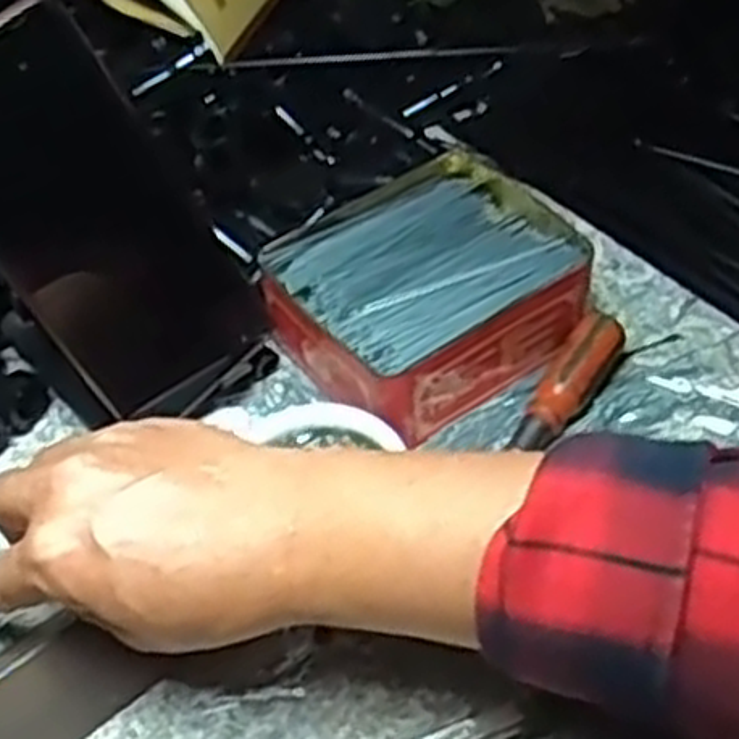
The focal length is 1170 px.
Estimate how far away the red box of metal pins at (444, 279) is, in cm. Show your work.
Opposite edges: (300, 370), (555, 212)
Physical size: about 13.3 cm
Apparent size = sqrt((555 - 300)^2 + (370 - 212)^2) = 300 px
Distance = focal length * physical size / apparent size = 1170 * 13.3 / 300 = 51.9 cm
